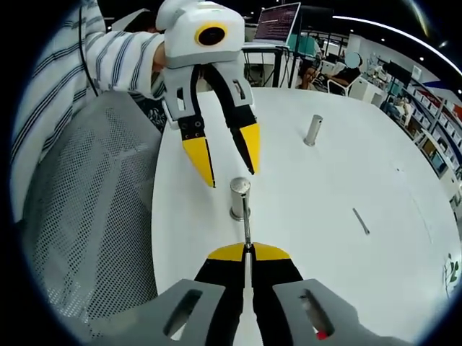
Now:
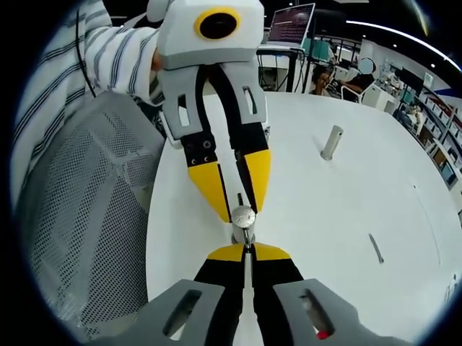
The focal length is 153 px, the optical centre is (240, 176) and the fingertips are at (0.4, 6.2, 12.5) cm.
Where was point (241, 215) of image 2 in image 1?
[239, 183]
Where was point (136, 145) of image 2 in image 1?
[136, 141]
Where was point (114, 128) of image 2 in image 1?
[115, 125]
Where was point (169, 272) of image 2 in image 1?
[173, 262]
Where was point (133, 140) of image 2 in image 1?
[133, 137]
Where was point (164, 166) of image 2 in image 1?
[164, 158]
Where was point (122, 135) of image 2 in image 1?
[123, 132]
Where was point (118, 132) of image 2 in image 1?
[120, 129]
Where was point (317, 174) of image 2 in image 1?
[301, 158]
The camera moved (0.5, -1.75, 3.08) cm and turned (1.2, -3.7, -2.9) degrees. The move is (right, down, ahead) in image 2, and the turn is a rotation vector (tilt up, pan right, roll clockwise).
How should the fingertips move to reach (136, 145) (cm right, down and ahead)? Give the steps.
Same point in image 1: (136, 141)
Lens distortion: large, but it mostly cancels out here
With the camera's turn undone = (136, 141) rotated by (-1.2, 3.7, 2.9) degrees = (152, 141)
Disparity in x = 152 - 136 = 16 px
Pixels from centre = 152 - 240 = -88 px
Depth = (focal length * move right - pixels from centre * move ahead) / disparity = (153 * 0.5 - (-88) * 3.08) / 16 = (76.5 - (-271.04)) / 16 = 347.54 / 16 = 21.7 cm
Right of the camera: about -18.2 cm
Down from the camera: about -5.3 cm
From the fingertips = (right, down, depth) - fingertips = (-18.2, -5.3, 21.7) - (0.4, 6.2, 12.5) = (-18.6, -11.5, 9.2) cm
If I closed now, would that point be between the fingertips? no
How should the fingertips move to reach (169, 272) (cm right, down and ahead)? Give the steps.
Same point in image 1: (173, 262)
Lens distortion: too large to triangulate
Depth by eye: about 13.3 cm
Right of the camera: about -8.1 cm
Down from the camera: about 10.9 cm
From the fingertips = (right, down, depth) - fingertips = (-8.1, 10.9, 13.3) - (0.4, 6.2, 12.5) = (-8.5, 4.7, 0.8) cm
If I closed now, would that point be between the fingertips? no
